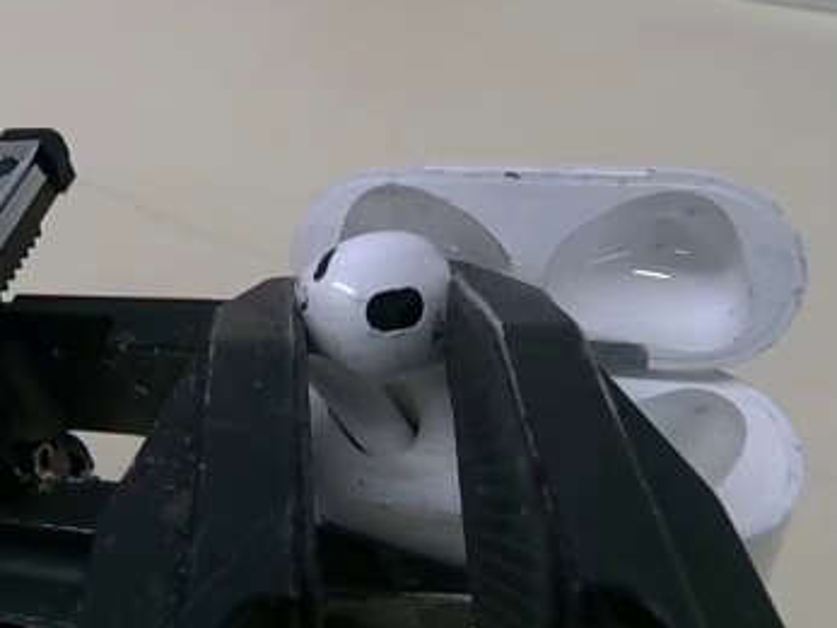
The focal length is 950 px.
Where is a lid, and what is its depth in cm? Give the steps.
Position in the image: (679, 264)
Edges: (349, 179), (797, 304)
Size in pixels = sqrt((797 - 349)**2 + (304 - 179)**2) = 465 px
True size ~ 4.8 cm
Depth = focal length * true size / size in pixels = 950 * 4.8 / 465 = 9.8 cm
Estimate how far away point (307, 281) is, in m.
0.096
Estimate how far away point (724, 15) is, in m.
0.429
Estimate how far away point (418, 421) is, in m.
0.101
